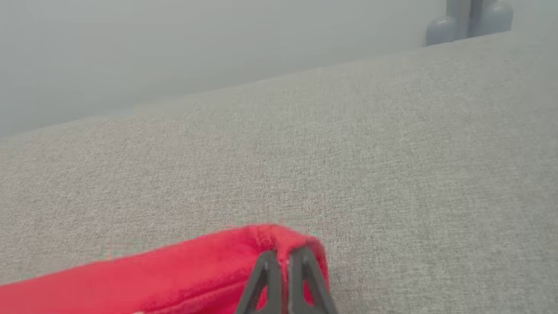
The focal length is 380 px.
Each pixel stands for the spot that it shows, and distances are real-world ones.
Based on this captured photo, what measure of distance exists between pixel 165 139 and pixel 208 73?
0.362 meters

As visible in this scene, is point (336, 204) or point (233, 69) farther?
point (233, 69)

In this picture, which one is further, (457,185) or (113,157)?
(113,157)

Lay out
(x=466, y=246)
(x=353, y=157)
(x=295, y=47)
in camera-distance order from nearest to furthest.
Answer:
(x=466, y=246) < (x=353, y=157) < (x=295, y=47)

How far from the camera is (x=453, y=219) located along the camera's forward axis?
0.172 meters

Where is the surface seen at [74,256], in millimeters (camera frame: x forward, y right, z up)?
(219, -123, -59)

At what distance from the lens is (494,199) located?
0.175 m

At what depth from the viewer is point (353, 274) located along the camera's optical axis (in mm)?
162

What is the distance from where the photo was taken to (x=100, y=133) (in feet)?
1.122

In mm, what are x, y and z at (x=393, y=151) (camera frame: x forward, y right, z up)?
(218, 65, 3)

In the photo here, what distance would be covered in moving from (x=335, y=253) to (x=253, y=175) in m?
0.080

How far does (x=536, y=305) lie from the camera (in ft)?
0.439

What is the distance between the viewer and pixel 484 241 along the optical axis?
0.159 meters

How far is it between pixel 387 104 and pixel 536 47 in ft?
0.368

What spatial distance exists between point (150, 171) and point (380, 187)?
15.9 centimetres

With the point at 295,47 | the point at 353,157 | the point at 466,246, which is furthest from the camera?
the point at 295,47

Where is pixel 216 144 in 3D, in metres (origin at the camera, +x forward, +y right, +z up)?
(0.274, -0.045, 0.008)

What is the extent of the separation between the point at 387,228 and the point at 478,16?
0.473 meters

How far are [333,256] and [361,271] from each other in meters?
0.015

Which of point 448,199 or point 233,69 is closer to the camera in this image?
point 448,199

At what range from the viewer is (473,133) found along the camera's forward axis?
0.214 m

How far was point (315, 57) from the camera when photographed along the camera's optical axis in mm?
598

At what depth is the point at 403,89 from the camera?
0.267m
